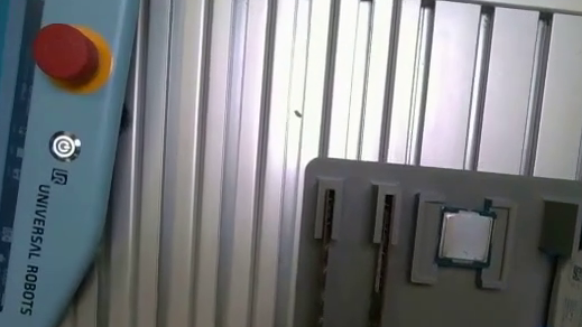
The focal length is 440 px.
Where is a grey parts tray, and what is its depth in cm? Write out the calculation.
Position in the image: (366, 298)
Edges: (297, 284), (546, 304)
Span in the image = sqrt((546 - 297)**2 + (304 - 284)**2) = 250 px
True span ~ 17.0 cm
Distance from the camera = focal length * true span / span in the image = 440 * 17.0 / 250 = 29.9 cm
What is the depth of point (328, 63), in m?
0.286
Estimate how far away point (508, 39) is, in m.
0.288
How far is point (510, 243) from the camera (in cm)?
28.5
